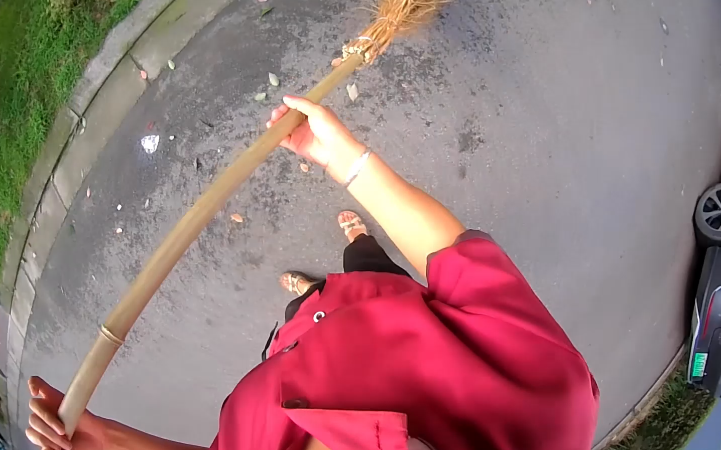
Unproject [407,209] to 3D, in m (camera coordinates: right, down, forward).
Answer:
(0.059, -0.019, 0.386)

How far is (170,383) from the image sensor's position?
1425 mm

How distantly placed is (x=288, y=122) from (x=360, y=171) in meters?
0.124

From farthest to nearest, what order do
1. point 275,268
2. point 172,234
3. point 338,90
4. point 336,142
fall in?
point 275,268 → point 338,90 → point 336,142 → point 172,234

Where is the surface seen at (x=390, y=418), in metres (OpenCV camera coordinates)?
(0.019, 0.121, 0.165)

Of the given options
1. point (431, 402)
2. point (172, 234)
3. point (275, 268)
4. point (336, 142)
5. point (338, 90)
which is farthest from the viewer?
point (275, 268)

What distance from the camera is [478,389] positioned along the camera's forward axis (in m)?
0.176

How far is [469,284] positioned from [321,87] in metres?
0.362

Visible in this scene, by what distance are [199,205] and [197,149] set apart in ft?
3.637

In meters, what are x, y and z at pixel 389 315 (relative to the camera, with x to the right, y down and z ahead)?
(0.027, 0.087, 0.286)

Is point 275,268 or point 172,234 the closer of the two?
point 172,234

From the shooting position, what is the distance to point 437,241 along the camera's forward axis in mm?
378

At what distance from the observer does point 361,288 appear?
50.1cm

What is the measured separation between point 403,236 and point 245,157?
0.719 ft

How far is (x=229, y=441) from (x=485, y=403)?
0.246m

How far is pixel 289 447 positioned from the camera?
0.591 ft

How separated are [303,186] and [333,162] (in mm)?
916

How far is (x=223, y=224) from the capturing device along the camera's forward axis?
1.285 m

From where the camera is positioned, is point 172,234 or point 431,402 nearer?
point 431,402

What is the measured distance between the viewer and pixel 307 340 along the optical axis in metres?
0.310

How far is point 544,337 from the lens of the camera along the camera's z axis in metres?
0.181

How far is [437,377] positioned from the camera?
200mm

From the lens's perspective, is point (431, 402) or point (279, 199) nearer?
point (431, 402)
